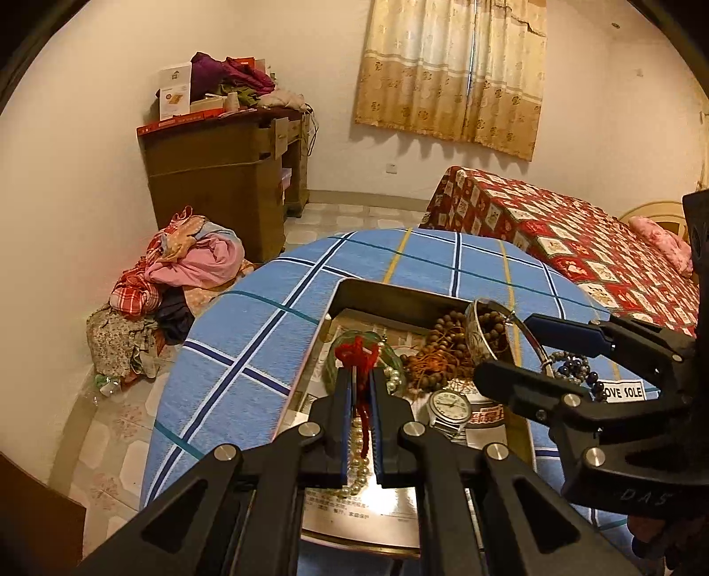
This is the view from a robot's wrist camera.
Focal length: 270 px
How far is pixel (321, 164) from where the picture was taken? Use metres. 1.95
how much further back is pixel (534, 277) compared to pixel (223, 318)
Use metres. 0.11
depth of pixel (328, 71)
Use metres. 1.42
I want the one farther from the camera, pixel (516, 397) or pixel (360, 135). pixel (360, 135)
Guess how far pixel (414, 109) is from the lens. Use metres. 1.57
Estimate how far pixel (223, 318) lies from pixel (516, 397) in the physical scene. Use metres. 0.24
